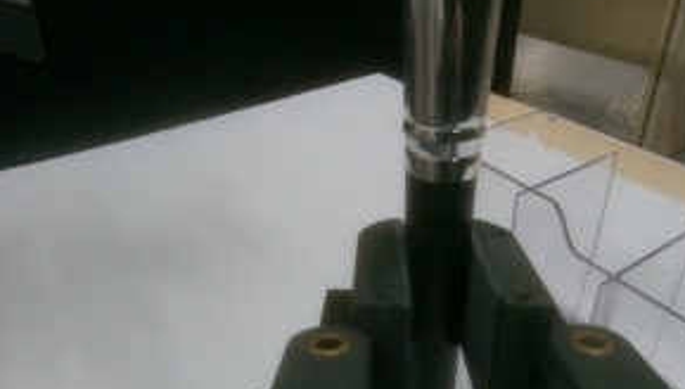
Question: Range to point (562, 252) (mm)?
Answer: 175 millimetres

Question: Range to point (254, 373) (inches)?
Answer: 9.8 inches

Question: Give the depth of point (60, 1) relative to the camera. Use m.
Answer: 0.651 metres

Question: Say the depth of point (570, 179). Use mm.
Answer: 202 millimetres

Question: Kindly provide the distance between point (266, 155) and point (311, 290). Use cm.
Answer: 18.3 centimetres

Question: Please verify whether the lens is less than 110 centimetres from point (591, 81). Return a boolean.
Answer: false

